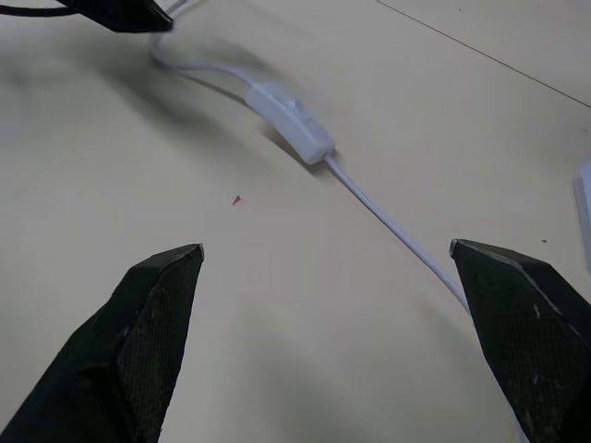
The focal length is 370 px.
(1) For the spot at 301,33 and the spot at 556,397, which is farther from the camera?
Solution: spot at 301,33
(2) From where this photo was taken, how far away is the spot at 118,353? Report lengths in m.
Solution: 0.057
(3) Need to know the nearer one: the spot at 367,229 or the spot at 492,342.
Solution: spot at 492,342
(4) I need the depth offset of the spot at 588,245 relative to the spot at 499,314, please. Report lengths in m.
Solution: 0.106
(5) The spot at 588,245 is how far from the spot at 118,353? Report lengths in m.
Solution: 0.220
